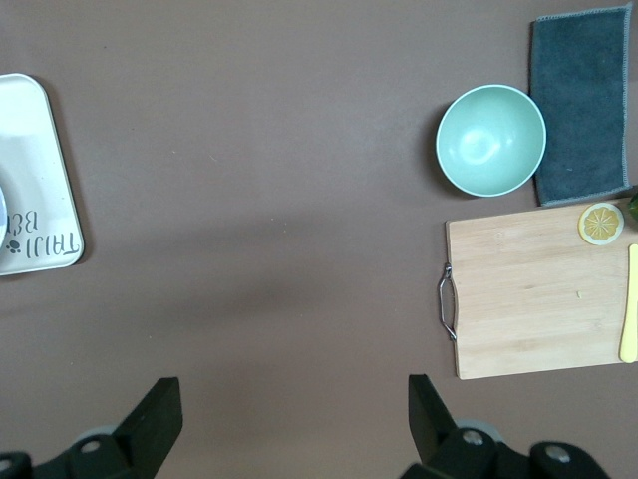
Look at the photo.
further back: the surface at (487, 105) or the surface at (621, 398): the surface at (621, 398)
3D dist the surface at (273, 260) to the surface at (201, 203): 13.0 centimeters
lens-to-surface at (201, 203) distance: 54.2 centimeters
